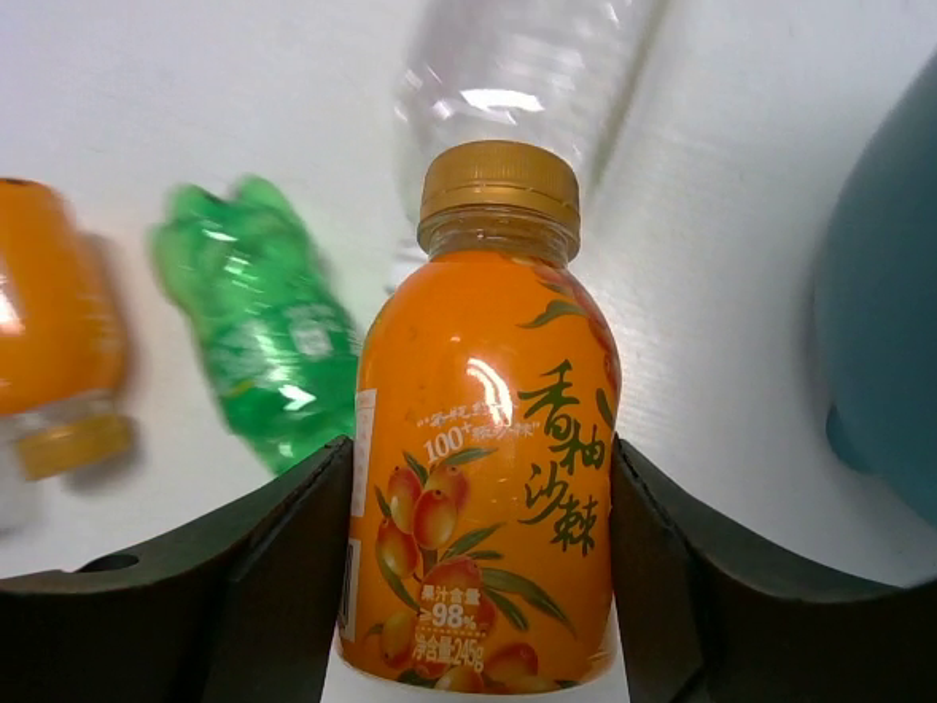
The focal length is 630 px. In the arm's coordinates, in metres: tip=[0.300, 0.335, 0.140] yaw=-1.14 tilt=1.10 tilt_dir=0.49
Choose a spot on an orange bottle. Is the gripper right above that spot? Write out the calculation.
Orange bottle: pixel (479, 594)
Where the gripper would land: (483, 454)
Error right in the picture: about 0.005 m
Error up in the picture: about -0.027 m
Picture right, in the arm's axes = (cos(yaw), sin(yaw)) = (cos(-1.14), sin(-1.14)) = (0.418, -0.909)
Picture up, in the arm's axes = (-sin(yaw), cos(yaw)) = (0.909, 0.418)
Move = error right * picture right + error up * picture up = 0.005 * (0.418, -0.909) + (-0.027) * (0.909, 0.418) = (-0.022, -0.016) m
Goal = tip + move = (0.300, 0.335) + (-0.022, -0.016) = (0.278, 0.319) m
Distance to move = sqrt((-0.022)^2 + (-0.016)^2) = 0.027 m
Lined up (within 0.02 m)? 0.027 >= 0.02, so no
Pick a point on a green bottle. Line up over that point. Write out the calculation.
Green bottle: pixel (234, 260)
Where the gripper would land: (483, 454)
Error right in the picture: about -0.107 m
Error up in the picture: about 0.079 m
Picture right, in the arm's axes = (cos(yaw), sin(yaw)) = (cos(-1.14), sin(-1.14)) = (0.418, -0.909)
Picture up, in the arm's axes = (-sin(yaw), cos(yaw)) = (0.909, 0.418)
Move = error right * picture right + error up * picture up = -0.107 * (0.418, -0.909) + 0.079 * (0.909, 0.418) = (0.027, 0.130) m
Goal = tip + move = (0.300, 0.335) + (0.027, 0.130) = (0.327, 0.465) m
Distance to move = sqrt(0.027^2 + 0.130^2) = 0.133 m
Lined up to begin with (within 0.02 m)? 0.133 >= 0.02, so no
